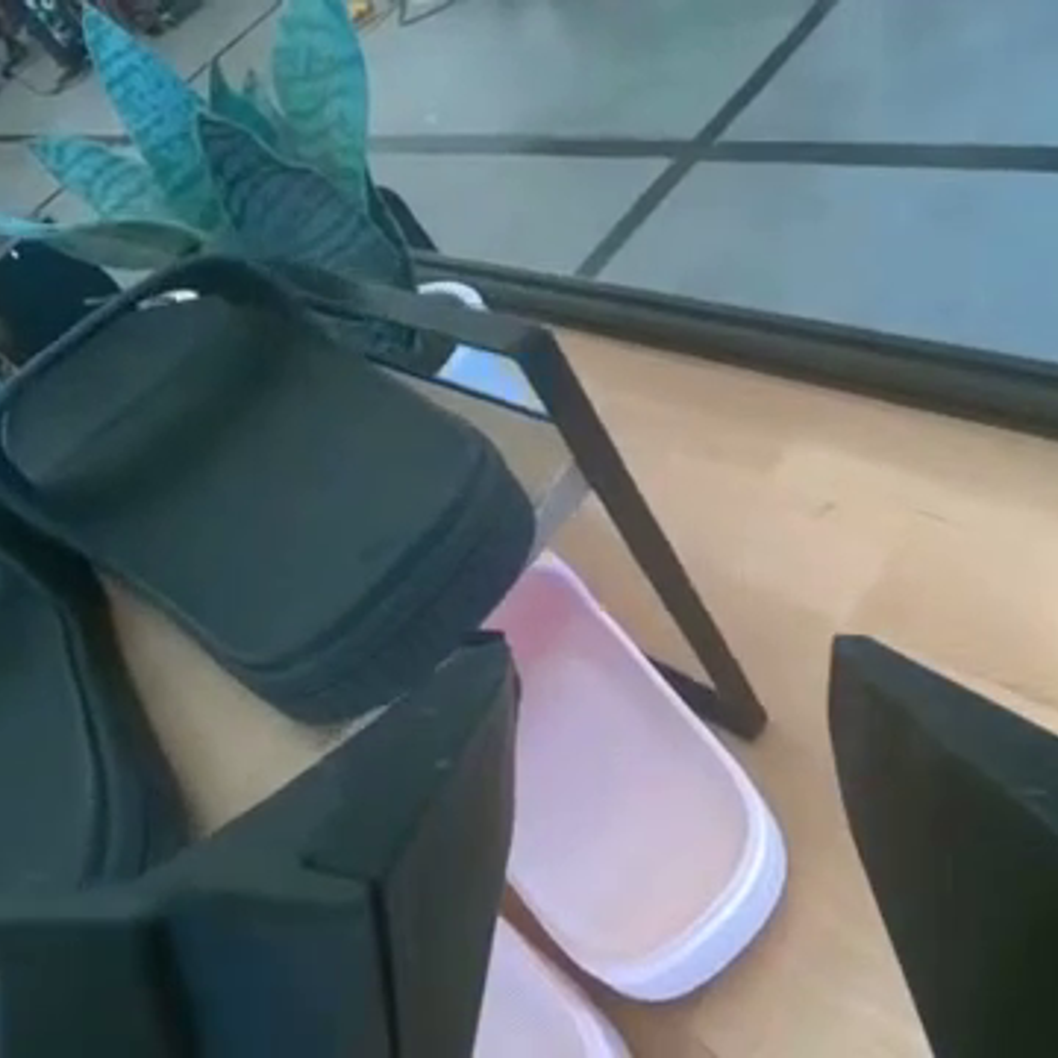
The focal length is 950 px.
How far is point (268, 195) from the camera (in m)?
0.33
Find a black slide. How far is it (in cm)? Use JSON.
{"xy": [295, 504], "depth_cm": 21.4}
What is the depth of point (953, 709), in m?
0.08
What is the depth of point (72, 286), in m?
2.39
